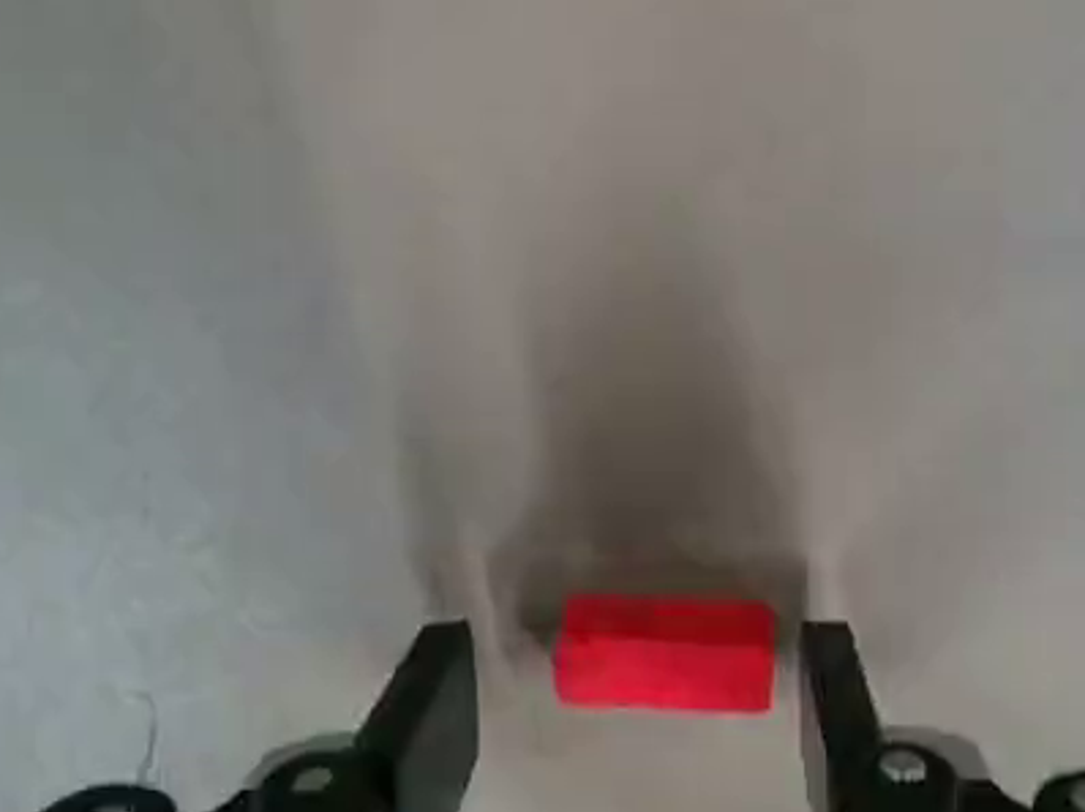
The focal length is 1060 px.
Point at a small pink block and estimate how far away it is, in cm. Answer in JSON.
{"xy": [671, 655], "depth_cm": 15.1}
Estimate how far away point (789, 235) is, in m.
0.148
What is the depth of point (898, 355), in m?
0.152
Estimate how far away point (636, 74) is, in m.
0.144
